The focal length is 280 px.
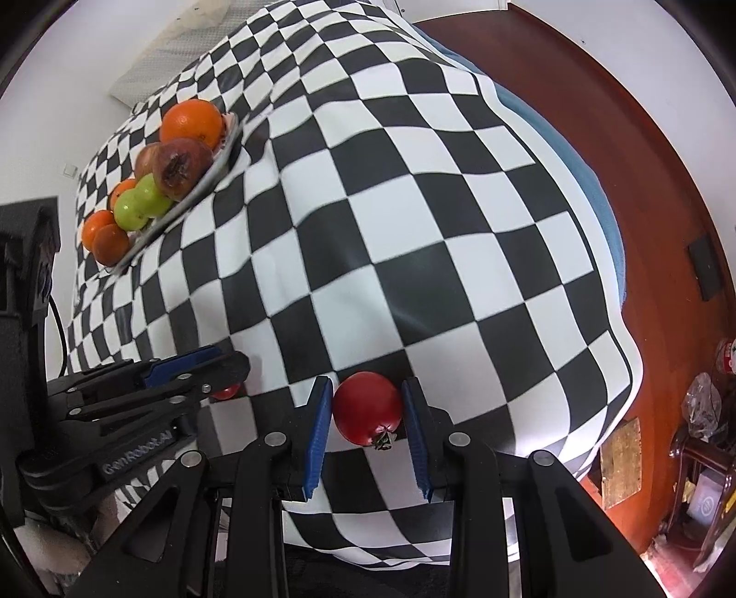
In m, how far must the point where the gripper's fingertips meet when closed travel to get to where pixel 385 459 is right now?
0.048

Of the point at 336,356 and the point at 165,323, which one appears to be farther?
the point at 165,323

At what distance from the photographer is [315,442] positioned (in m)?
0.078

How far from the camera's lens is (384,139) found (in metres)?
0.161

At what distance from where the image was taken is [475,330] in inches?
5.62

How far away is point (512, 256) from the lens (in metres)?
0.161

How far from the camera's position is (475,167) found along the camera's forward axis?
17.3 cm

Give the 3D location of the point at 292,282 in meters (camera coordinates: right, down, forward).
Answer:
(-0.045, -0.019, 0.167)

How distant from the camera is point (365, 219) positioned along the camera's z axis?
0.514 feet

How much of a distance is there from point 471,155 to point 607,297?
0.480 feet

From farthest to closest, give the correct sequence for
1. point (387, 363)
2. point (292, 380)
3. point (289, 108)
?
point (289, 108), point (292, 380), point (387, 363)

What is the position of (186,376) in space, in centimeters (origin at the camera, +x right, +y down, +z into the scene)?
(-9.2, 3.3, 12.2)

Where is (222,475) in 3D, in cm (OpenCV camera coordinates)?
(-3.9, 4.4, 6.1)

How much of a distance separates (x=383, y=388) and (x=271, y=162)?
0.176m

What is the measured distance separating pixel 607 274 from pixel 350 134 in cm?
20.9

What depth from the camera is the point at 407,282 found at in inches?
5.89

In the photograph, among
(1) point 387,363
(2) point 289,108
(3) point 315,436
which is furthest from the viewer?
(2) point 289,108

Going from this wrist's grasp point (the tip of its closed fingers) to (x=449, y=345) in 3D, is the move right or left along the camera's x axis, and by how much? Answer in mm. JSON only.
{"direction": "right", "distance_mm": 42}

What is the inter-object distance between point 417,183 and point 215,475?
16.9 centimetres

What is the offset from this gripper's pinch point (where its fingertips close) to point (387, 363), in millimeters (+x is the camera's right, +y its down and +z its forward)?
(9, -11, 16)

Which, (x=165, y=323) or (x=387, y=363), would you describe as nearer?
(x=387, y=363)

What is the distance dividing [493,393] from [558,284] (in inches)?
3.54

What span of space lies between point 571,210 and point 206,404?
0.313m

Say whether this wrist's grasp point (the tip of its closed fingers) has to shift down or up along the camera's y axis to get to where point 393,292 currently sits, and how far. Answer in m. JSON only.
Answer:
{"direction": "up", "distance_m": 0.047}

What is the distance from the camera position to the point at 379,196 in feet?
0.512

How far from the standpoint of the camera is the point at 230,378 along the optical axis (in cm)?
15.0

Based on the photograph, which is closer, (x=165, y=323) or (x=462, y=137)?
(x=462, y=137)
